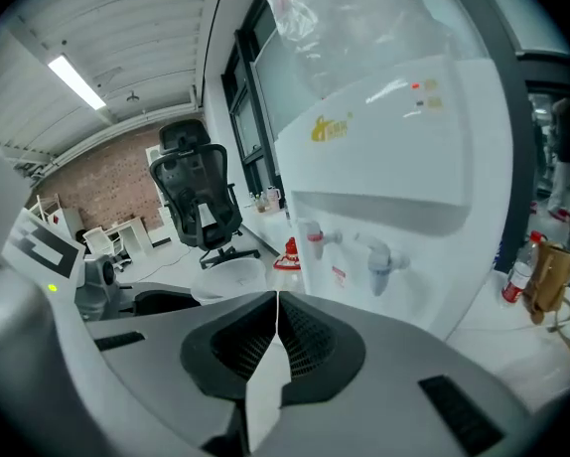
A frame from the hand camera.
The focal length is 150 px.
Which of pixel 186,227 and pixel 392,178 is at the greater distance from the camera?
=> pixel 186,227
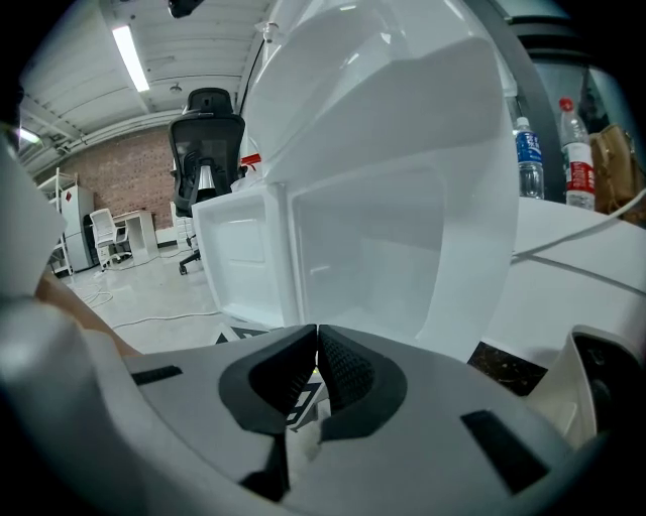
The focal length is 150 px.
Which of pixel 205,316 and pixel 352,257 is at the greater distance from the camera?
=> pixel 205,316
